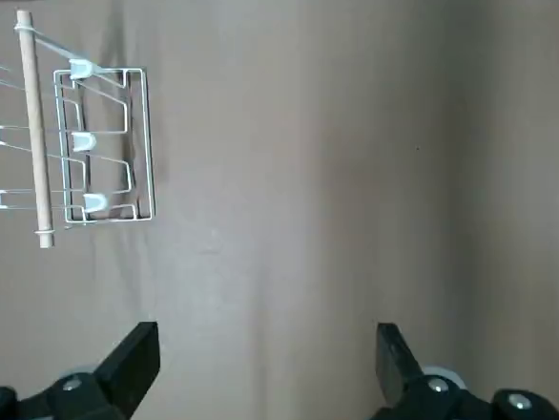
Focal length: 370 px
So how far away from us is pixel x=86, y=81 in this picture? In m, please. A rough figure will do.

0.56 meters

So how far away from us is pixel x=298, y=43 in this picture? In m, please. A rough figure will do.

0.56 meters

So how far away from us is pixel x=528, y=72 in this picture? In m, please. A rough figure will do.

0.56 meters

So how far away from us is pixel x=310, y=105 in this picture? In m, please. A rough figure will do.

0.57 meters

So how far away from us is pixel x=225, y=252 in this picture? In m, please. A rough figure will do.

0.59 meters

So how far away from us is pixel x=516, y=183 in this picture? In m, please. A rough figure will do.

0.58 meters

